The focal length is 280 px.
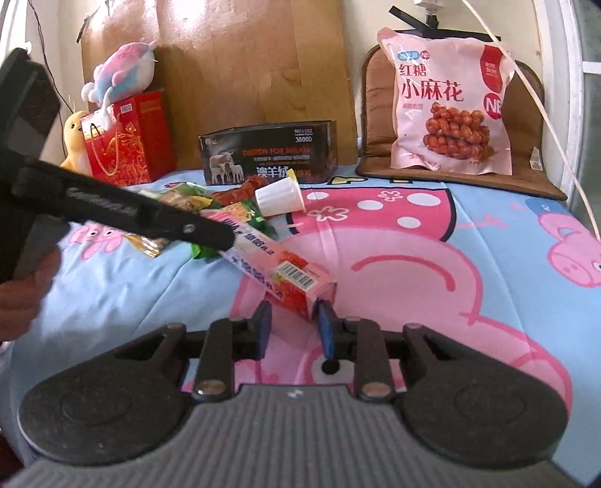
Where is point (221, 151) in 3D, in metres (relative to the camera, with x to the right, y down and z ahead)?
(-0.110, -0.138, 0.409)

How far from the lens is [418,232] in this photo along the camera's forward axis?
0.772ft

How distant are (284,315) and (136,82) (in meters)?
0.58

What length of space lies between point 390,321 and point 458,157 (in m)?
0.33

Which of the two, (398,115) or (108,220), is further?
(398,115)

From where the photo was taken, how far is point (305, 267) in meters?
0.16

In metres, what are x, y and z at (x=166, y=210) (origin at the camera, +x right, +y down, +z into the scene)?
(-0.066, -0.016, 0.135)

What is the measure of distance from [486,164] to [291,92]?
1.223 ft

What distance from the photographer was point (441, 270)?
18.6 cm

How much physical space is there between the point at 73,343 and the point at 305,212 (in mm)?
255

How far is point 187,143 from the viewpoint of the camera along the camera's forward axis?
59.4cm

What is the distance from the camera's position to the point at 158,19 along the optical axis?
1.460ft

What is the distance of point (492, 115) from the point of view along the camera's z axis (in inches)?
12.12

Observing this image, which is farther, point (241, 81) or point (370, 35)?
point (241, 81)

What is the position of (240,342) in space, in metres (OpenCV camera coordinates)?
(-0.017, 0.034, 0.088)

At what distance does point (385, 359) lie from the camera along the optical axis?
0.224 feet

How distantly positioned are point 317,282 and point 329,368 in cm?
4.7

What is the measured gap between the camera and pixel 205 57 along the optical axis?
1.567 ft

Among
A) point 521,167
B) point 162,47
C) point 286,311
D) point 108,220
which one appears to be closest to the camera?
point 108,220

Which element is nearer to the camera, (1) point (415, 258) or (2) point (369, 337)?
(2) point (369, 337)

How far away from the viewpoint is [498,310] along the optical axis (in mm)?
143

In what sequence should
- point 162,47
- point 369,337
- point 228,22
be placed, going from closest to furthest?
1. point 369,337
2. point 228,22
3. point 162,47

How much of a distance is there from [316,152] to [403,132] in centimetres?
15.2
